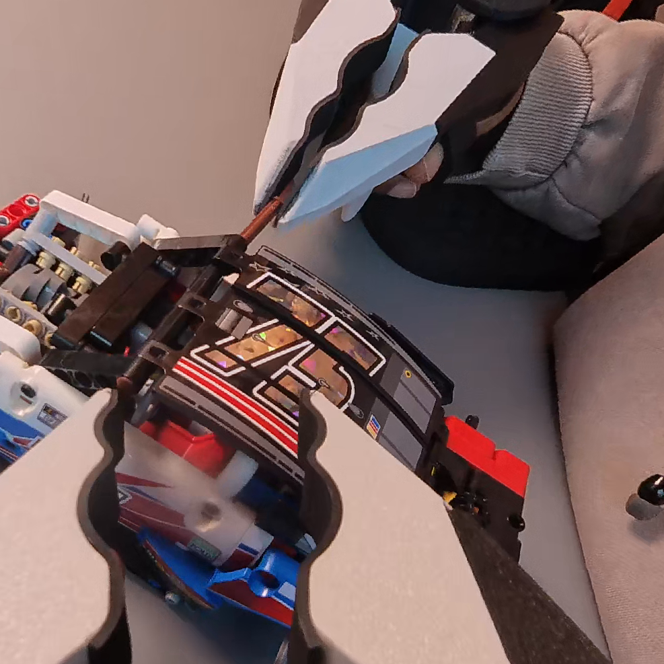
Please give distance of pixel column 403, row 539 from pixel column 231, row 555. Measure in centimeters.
7.8
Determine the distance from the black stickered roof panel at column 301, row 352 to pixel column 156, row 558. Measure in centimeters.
7.8
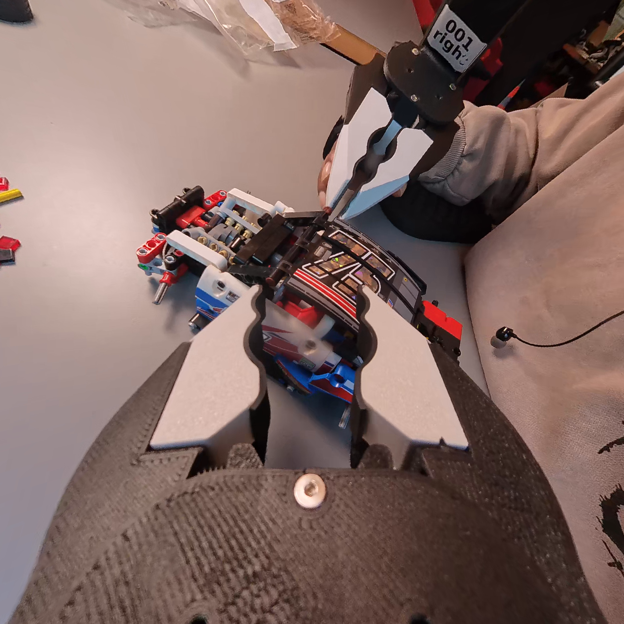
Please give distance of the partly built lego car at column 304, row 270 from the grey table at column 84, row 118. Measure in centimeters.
25.3
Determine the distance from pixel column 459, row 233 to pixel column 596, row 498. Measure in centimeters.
28.1
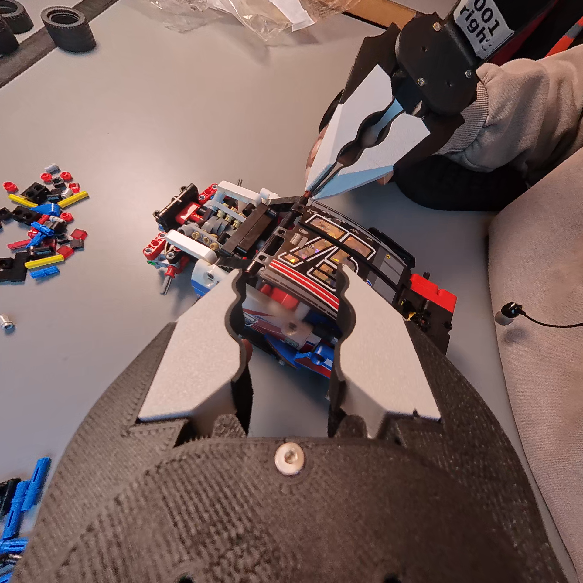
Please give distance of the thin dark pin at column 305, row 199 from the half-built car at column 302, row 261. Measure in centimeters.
5.4
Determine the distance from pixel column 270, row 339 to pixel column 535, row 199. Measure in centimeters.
29.7
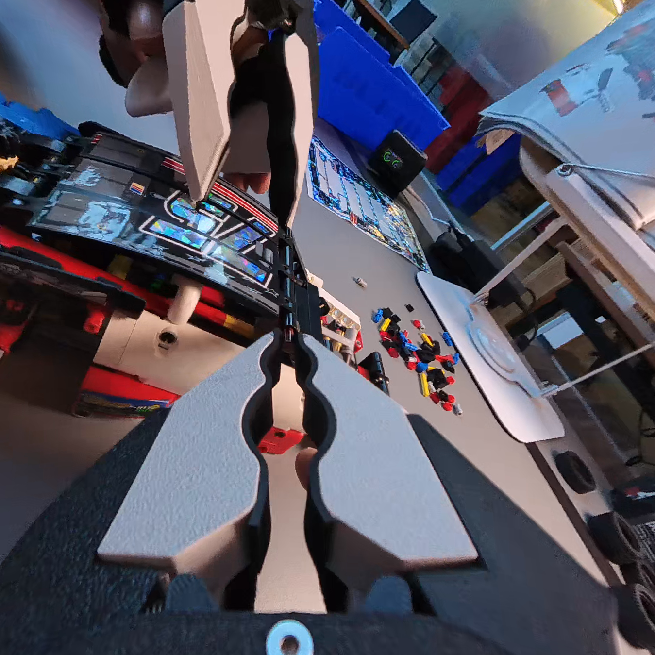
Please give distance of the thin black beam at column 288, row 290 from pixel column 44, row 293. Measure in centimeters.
8.9
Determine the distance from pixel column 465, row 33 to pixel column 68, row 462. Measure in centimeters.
576.4
